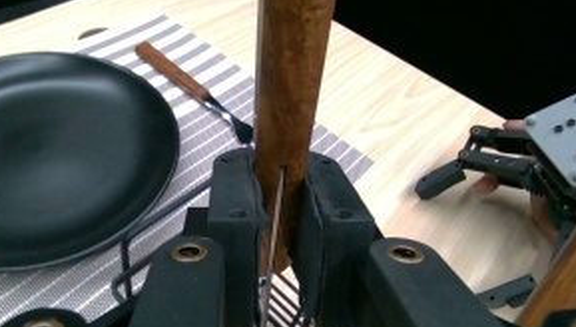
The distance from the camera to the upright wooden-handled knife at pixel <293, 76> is 3 in.
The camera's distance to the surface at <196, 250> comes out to 3 in.
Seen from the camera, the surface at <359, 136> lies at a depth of 16 in.
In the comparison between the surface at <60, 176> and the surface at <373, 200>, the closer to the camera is the surface at <60, 176>.
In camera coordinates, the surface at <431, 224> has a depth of 14 in.
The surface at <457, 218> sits 15 in from the camera.
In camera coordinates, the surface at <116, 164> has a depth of 13 in.
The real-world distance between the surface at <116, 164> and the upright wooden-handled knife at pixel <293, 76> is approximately 11 in.
